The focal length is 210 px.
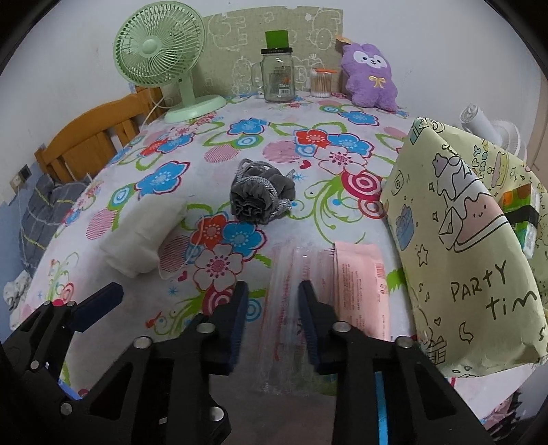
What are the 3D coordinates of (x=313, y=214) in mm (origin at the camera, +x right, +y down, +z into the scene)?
(37, -18, 190)

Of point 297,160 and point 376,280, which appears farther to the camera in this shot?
point 297,160

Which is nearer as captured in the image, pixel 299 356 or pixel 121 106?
pixel 299 356

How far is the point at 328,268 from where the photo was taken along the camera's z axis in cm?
15.2

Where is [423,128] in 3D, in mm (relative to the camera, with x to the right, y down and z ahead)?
(97, -68, 97)

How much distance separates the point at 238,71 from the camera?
1.560 ft

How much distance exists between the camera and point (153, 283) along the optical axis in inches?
6.12

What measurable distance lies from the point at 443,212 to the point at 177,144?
38.6 cm

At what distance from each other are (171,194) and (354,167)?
223 millimetres

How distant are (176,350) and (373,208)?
0.198 m

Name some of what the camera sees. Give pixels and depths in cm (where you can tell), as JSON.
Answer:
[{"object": "clear packet", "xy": [291, 308]}, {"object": "desk", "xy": [240, 144], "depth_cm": 29.4}]

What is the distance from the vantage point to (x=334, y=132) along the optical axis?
302mm

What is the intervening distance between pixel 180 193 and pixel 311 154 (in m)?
0.171

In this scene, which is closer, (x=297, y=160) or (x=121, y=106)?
(x=297, y=160)

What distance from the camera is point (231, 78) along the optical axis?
492 mm

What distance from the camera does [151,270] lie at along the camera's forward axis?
15.8 centimetres

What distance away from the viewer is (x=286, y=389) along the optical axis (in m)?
0.102

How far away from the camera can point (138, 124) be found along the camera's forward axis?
576 millimetres
